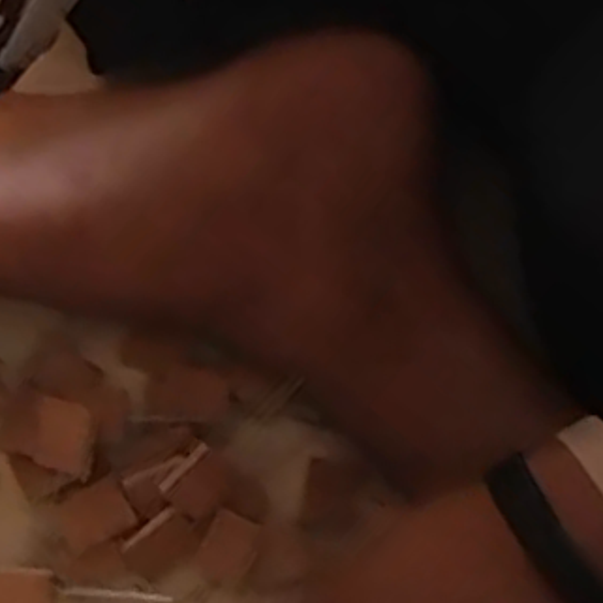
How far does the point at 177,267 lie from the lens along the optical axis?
394mm

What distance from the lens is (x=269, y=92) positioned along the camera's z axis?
39.4 centimetres

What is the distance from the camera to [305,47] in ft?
1.302

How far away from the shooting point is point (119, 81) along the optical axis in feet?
1.442

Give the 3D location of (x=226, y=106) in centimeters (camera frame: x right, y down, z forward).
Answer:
(-2.5, -6.5, 39.7)

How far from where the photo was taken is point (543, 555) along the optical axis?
1.064 feet

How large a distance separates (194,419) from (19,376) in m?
0.067

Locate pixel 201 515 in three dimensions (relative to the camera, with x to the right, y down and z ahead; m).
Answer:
(-0.035, 0.076, 0.414)

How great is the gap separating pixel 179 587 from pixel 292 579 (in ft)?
0.132

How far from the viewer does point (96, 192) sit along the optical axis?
0.388 meters

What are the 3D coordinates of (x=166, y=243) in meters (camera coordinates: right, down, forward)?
(-0.045, -0.019, 0.392)

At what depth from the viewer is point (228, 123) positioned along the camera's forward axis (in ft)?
1.293

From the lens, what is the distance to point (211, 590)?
414mm

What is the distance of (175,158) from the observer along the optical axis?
1.288ft

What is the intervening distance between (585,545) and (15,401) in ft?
0.686
